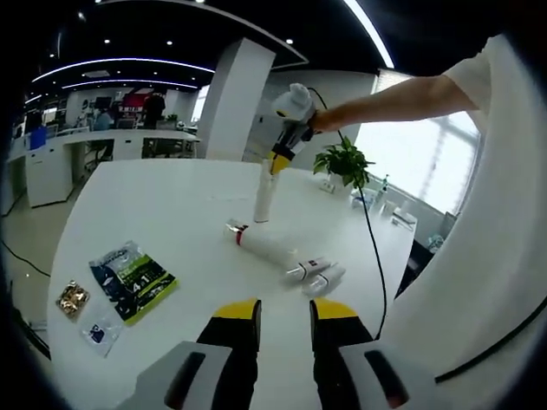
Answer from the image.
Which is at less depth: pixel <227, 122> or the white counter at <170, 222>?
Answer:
white counter at <170, 222>
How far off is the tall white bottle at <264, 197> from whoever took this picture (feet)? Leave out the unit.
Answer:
1.4
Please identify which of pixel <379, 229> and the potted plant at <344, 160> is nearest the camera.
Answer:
pixel <379, 229>
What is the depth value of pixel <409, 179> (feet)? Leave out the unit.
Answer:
6.3
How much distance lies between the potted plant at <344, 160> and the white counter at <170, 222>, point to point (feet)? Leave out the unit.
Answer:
3.2
